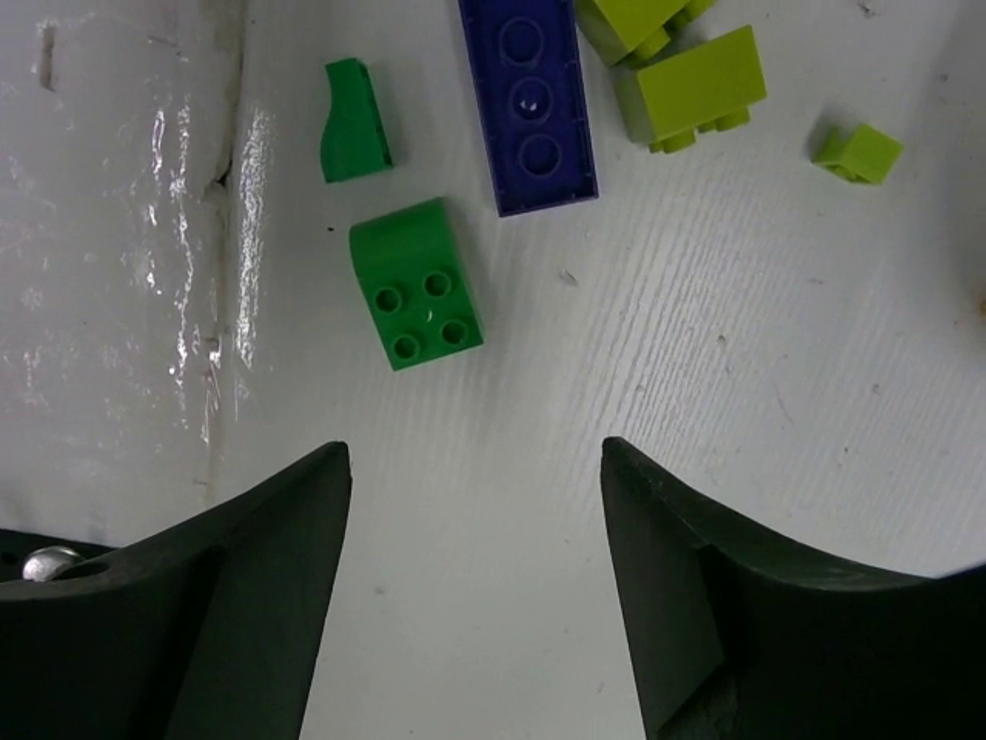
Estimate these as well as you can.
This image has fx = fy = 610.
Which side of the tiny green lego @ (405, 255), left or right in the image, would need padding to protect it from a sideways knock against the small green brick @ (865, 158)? right
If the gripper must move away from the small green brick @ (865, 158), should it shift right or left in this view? left
